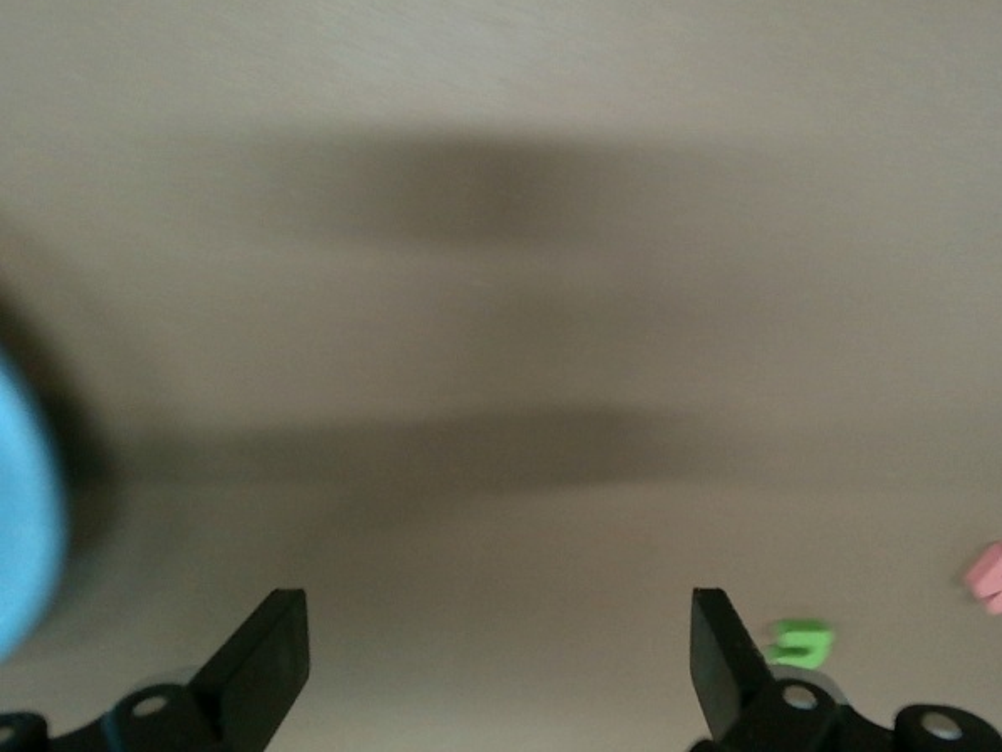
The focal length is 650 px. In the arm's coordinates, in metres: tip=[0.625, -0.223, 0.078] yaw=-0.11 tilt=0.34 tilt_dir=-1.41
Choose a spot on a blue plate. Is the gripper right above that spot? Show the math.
Blue plate: at (31, 490)
Spot straight below the gripper: (492, 432)
Offset right in the image ≈ -0.151 m
Offset up in the image ≈ 0.000 m
Image right, in the arm's axes = (cos(yaw), sin(yaw)) = (cos(-0.11), sin(-0.11)) = (0.994, -0.110)
Image up, in the arm's axes = (-sin(yaw), cos(yaw)) = (0.110, 0.994)
Move = offset right × image right + offset up × image up = -0.151 × (0.994, -0.110) + 0.000 × (0.110, 0.994) = (-0.150, 0.017) m
Target = tip + move = (0.625, -0.223) + (-0.150, 0.017) = (0.475, -0.206) m
Length of the move = √((-0.150)² + 0.017²) = 0.151 m
Lined up (within 0.02 m)? 0.151 ≥ 0.02, so no
